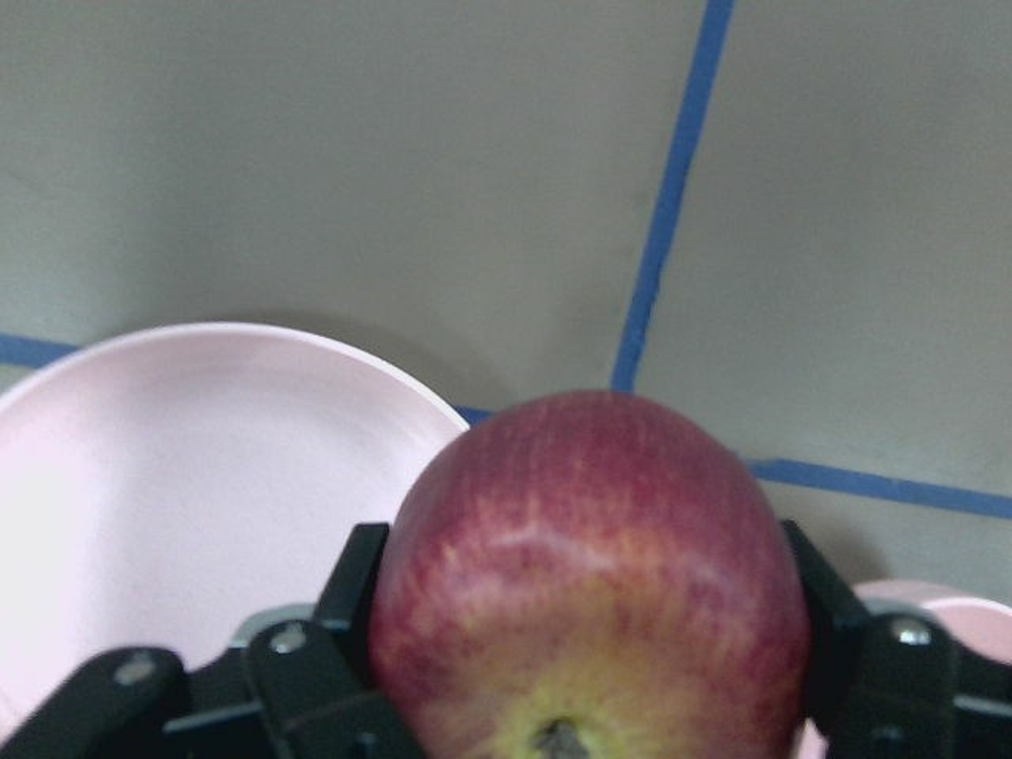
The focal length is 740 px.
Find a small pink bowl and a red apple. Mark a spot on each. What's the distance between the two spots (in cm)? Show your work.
Small pink bowl: pixel (978, 620), depth ~ 28.5 cm
Red apple: pixel (589, 589), depth ~ 10.5 cm
Offset across the image ~ 18.0 cm
Depth offset = 28.5 - 10.5 = 18.0 cm
Total distance = sqrt(offset across the image**2 + depth offset**2) = sqrt(18.0**2 + 18.0**2) = 25.5 cm
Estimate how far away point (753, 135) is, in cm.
27.2
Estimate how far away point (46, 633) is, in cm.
25.1
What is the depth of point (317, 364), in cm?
23.8
